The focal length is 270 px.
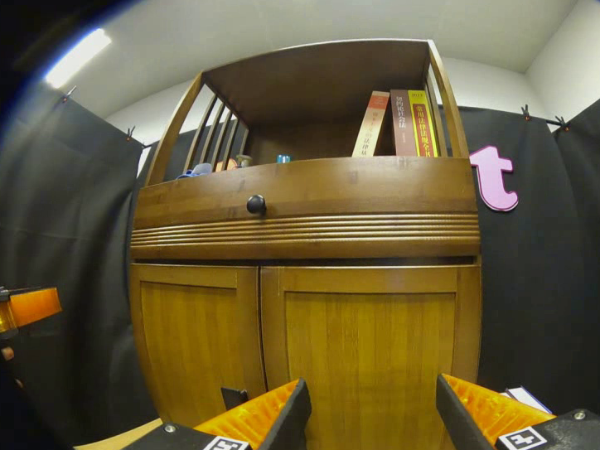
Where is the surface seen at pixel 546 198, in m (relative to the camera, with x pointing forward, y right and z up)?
(0.626, 0.840, 0.146)

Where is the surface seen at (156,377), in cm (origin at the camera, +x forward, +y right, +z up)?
(34.8, -28.0, -28.3)

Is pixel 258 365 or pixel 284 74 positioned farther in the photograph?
pixel 284 74

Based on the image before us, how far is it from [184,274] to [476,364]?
1.358ft

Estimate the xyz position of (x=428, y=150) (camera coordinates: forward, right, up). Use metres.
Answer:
(0.443, 0.234, 0.169)

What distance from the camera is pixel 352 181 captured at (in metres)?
0.32

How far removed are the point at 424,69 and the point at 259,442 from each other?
30.39 inches

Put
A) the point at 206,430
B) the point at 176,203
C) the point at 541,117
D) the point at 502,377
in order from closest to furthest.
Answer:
the point at 206,430 < the point at 176,203 < the point at 502,377 < the point at 541,117

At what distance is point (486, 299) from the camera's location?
63.6cm

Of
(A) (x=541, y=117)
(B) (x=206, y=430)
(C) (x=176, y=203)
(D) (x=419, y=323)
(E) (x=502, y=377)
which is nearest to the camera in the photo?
(B) (x=206, y=430)

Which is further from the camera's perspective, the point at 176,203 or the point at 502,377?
the point at 502,377

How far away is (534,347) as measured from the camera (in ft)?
1.66

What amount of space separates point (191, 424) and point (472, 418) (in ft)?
1.57

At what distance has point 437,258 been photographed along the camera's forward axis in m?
0.27

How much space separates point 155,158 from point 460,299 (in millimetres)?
590

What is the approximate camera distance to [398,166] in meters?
0.31

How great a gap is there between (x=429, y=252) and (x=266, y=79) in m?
0.65

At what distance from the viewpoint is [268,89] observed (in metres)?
0.67

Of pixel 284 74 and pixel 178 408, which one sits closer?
pixel 178 408

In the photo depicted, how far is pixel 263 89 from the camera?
0.66m

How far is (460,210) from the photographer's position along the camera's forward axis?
0.27 meters

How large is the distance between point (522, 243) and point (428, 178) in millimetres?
654

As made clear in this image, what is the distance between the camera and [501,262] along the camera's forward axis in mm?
646
